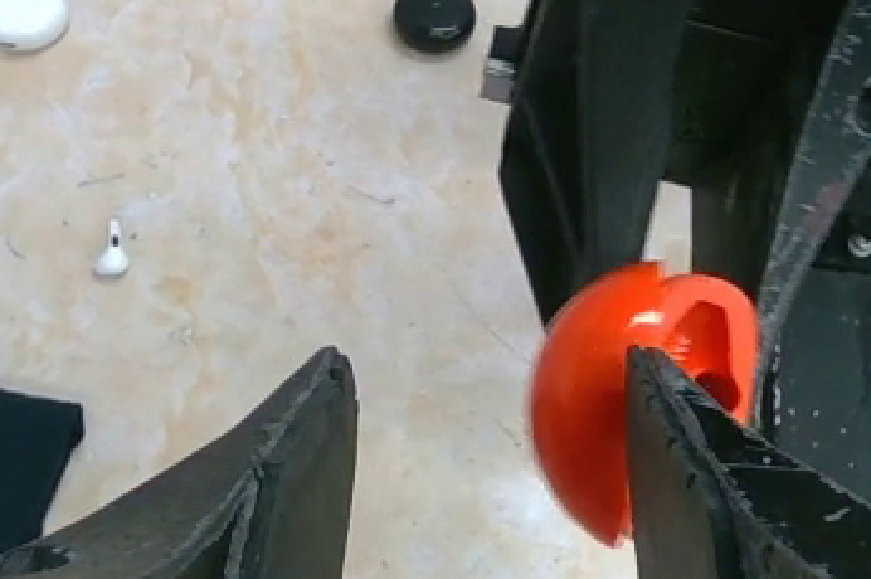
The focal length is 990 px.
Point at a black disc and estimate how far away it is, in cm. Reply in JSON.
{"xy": [439, 13], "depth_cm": 57.1}
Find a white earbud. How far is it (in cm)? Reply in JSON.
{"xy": [114, 255], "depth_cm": 48.8}
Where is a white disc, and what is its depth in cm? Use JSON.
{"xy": [23, 11], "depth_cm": 54.1}
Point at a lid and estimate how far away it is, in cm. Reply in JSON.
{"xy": [605, 401], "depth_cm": 15.3}
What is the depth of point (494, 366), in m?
0.493
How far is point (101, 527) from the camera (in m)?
0.084
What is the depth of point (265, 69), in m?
0.563
